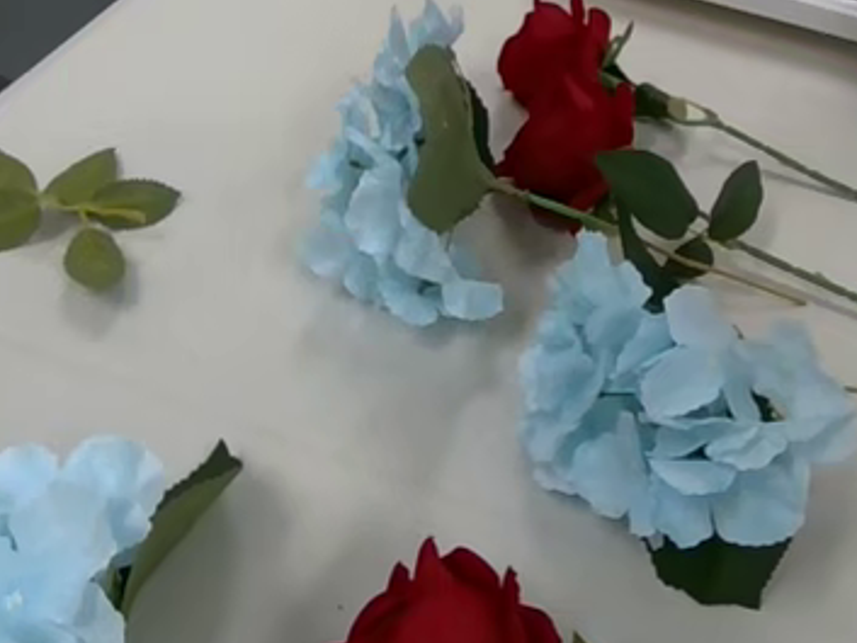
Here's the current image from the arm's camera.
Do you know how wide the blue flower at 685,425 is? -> 3.6 in.
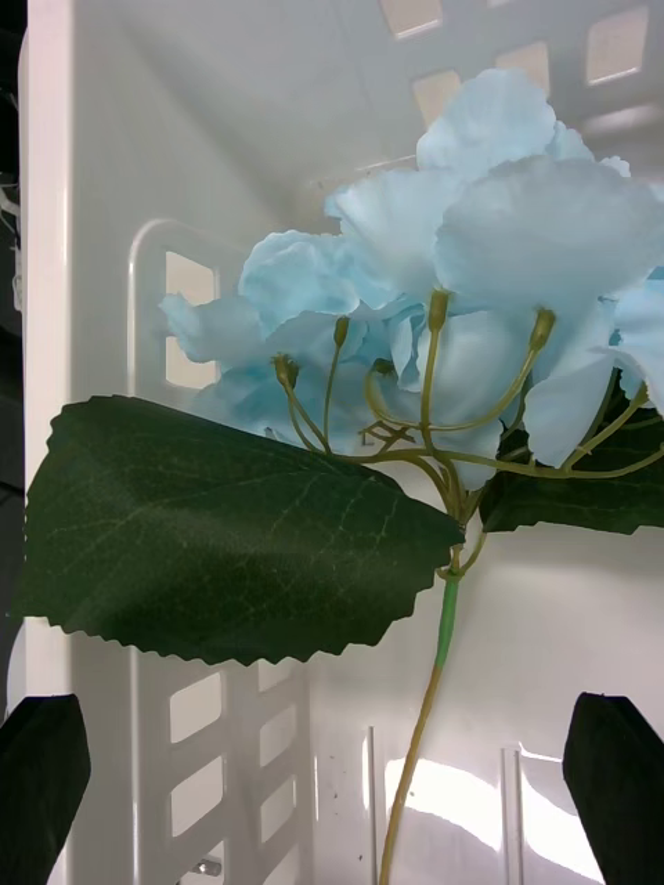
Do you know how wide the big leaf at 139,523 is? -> 2.0 in.
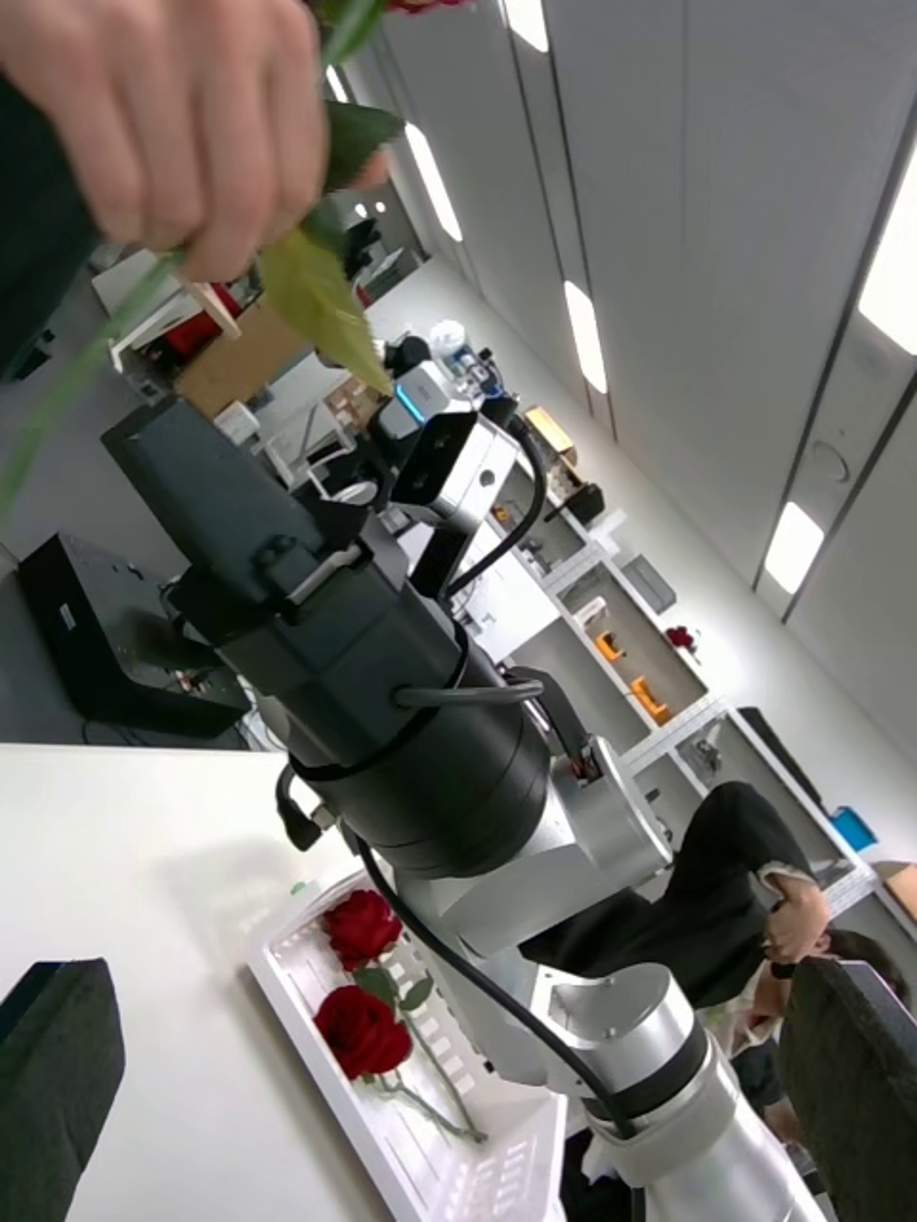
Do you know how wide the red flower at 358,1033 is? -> 2.6 in.
